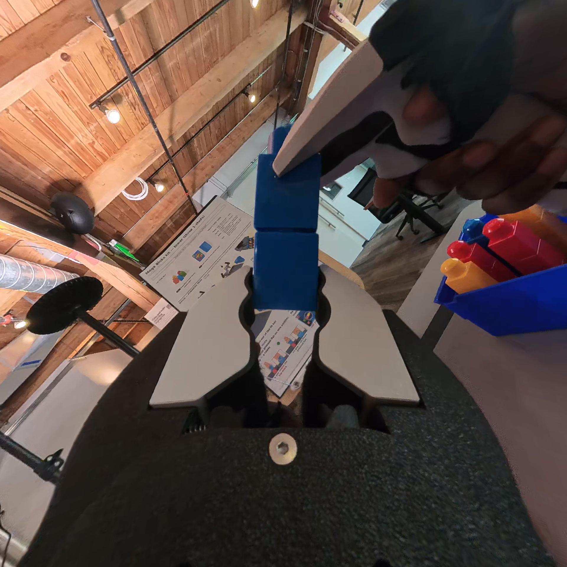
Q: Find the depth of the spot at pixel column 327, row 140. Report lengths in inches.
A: 4.2
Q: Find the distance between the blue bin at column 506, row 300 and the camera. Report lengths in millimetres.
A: 295
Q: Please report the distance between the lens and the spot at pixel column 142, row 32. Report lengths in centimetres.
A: 222.6
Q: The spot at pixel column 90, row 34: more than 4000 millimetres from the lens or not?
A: nope
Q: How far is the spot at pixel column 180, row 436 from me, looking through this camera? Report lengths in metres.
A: 0.052
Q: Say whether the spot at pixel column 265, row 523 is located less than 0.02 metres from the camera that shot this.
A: nope
